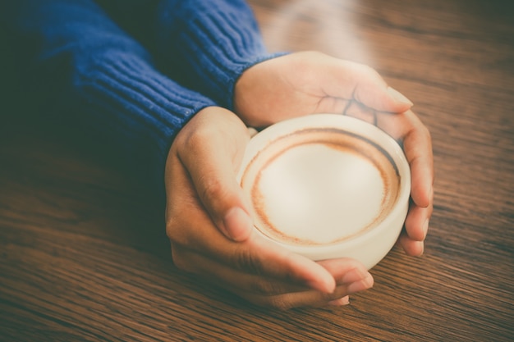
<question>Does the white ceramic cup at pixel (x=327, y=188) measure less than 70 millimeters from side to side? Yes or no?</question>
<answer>no</answer>
